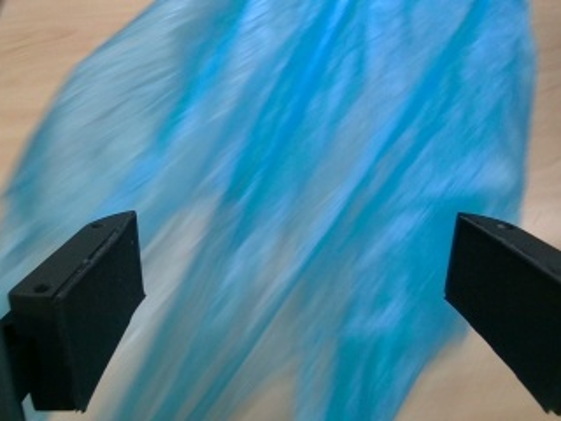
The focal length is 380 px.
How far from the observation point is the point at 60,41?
0.242 metres

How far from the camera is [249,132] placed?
0.202 m

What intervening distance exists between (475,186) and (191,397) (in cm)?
15.9

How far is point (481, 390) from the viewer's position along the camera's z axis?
0.141 meters

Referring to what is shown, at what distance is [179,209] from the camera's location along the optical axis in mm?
176

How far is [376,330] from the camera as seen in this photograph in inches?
5.95

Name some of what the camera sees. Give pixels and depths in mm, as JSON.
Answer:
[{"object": "blue plastic bag", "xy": [302, 185], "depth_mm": 186}]

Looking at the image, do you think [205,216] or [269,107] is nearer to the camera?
[205,216]

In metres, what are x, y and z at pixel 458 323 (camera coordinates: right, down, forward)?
(0.070, 0.045, 0.154)

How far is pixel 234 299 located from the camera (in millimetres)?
156

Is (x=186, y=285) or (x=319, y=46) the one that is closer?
(x=186, y=285)

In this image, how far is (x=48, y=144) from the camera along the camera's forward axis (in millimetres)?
196

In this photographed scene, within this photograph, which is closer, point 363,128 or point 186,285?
point 186,285

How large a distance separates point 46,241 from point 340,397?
0.141 m

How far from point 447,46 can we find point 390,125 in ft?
0.251

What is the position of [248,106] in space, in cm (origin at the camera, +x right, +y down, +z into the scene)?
(-1.8, -5.8, 21.1)

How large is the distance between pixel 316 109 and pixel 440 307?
11.9 cm

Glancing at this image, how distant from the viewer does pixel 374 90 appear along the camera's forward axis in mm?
220
